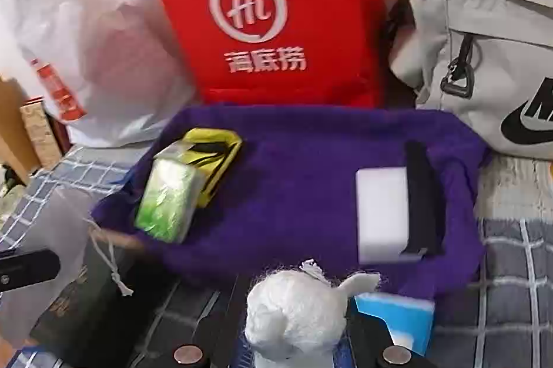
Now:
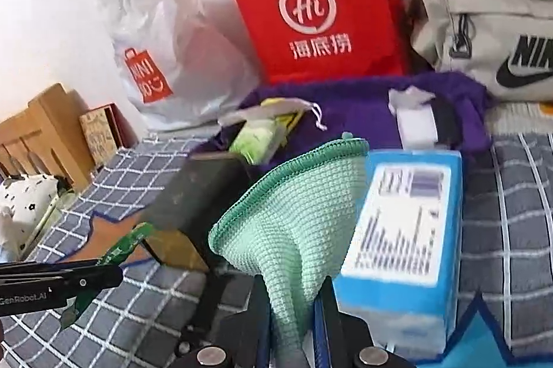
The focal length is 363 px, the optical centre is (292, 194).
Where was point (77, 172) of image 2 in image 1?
[19, 167]
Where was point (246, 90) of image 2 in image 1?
[174, 108]
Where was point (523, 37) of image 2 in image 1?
[549, 80]
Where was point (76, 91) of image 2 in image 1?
[15, 79]
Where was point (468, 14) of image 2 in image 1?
[475, 35]
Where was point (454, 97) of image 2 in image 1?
[439, 157]
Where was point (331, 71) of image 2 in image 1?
[278, 93]
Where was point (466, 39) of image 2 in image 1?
[467, 68]
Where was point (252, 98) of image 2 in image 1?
[180, 122]
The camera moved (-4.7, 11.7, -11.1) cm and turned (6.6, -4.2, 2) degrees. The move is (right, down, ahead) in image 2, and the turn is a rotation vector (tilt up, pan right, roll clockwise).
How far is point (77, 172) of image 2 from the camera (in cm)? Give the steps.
In image 1: (19, 167)
Lens distortion: too large to triangulate
Depth ≈ 99.7 cm
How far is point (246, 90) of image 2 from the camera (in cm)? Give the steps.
In image 1: (174, 108)
Lens distortion: too large to triangulate
Depth ≈ 59.1 cm
